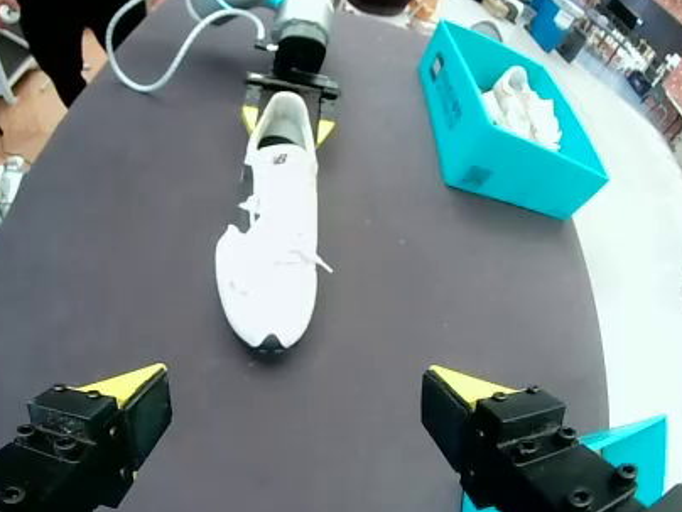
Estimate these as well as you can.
Q: How broad is the shoe located at <267, 259> in mm?
A: My estimate is 98 millimetres.
Q: Work out whether the shoebox located at <503, 166> or the shoe located at <267, 259> is the more distant one.
A: I'd go with the shoebox.
